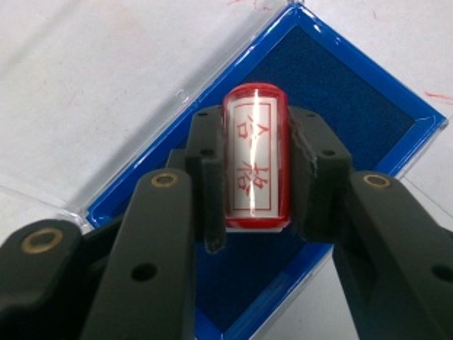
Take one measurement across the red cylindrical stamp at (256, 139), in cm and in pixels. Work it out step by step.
True size ≈ 4.7 cm
Edge pixels: (256, 83), (256, 228)
Apparent size = 228 - 83 = 145 px
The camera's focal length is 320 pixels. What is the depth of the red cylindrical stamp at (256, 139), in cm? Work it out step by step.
Depth = focal length * true size / apparent size = 320 * 4.7 / 145 = 10.4 cm
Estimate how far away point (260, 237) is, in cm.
12.8
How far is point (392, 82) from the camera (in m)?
0.13
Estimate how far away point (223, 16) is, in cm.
16.0
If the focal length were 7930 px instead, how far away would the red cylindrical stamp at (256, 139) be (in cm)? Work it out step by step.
Depth = focal length * true size / apparent size = 7930 * 4.7 / 145 = 257.0 cm
